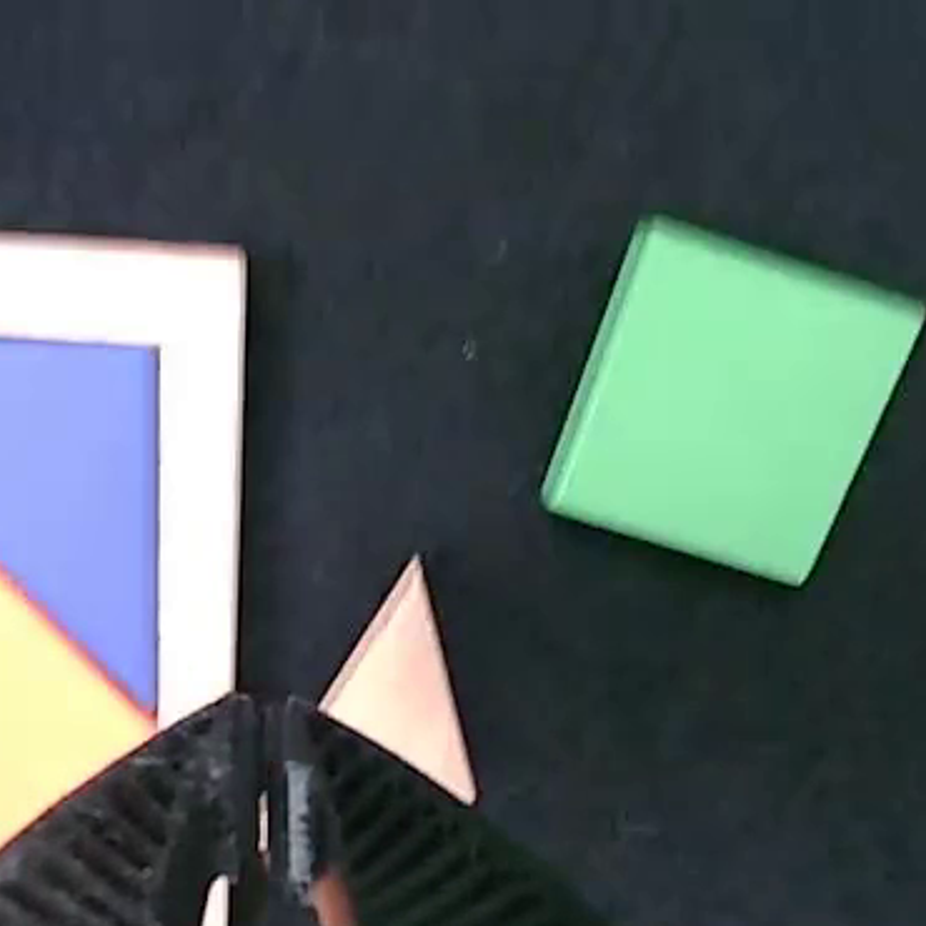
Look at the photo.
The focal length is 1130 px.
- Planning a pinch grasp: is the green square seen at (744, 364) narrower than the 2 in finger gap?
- Yes.
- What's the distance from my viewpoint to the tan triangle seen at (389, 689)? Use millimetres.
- 153 mm.
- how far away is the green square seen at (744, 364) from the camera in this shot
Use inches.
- It's roughly 5.5 in from the lens.
